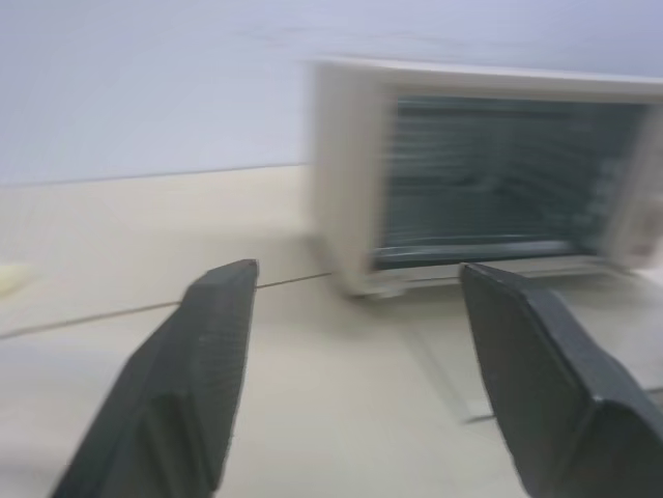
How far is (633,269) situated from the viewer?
0.365m

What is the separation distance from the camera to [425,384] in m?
0.259

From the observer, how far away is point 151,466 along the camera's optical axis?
60mm

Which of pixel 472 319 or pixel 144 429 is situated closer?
pixel 144 429

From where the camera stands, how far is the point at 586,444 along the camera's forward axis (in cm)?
6.4

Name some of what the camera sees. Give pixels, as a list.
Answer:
- oven (487, 175)

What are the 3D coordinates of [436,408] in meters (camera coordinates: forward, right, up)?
(0.241, 0.062, -0.093)

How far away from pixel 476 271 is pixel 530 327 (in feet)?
0.087

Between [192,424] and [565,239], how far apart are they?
414 millimetres

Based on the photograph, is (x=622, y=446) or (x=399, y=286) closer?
(x=622, y=446)

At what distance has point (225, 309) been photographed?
0.076 meters

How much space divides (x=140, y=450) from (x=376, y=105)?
0.811ft

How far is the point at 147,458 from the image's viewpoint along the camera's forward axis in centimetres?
6.0

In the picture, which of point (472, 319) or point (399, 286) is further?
point (399, 286)

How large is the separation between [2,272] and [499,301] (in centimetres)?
41.5

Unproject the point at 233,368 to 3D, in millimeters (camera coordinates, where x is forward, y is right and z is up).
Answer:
(81, -19, -23)

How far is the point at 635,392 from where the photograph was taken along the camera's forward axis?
2.41 inches

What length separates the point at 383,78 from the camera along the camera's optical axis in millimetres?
257
